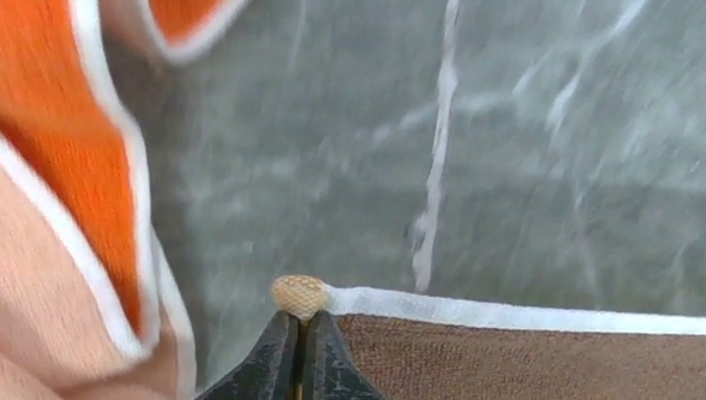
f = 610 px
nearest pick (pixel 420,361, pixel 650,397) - Pixel 420,361.
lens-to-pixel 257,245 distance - 20.6 centimetres.
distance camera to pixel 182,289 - 20.2 centimetres.
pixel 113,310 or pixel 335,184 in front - Pixel 113,310.
